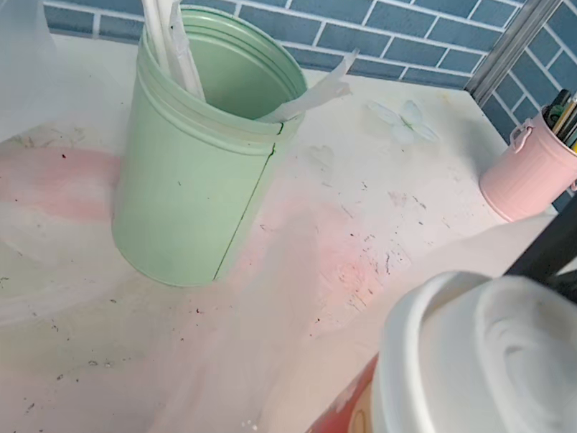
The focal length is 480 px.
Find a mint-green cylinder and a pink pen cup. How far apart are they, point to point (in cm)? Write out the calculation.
Mint-green cylinder: at (200, 156), depth: about 29.5 cm
Pink pen cup: at (540, 168), depth: about 60.5 cm
Gap across the image: about 35.7 cm
Depth gap = 60.5 - 29.5 = 31.0 cm
Straight-line distance = sqrt(gap across the image^2 + depth gap^2) = sqrt(35.7^2 + 31.0^2) = 47.3 cm
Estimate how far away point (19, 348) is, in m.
0.307
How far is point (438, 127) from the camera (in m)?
0.717
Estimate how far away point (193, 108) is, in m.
0.273
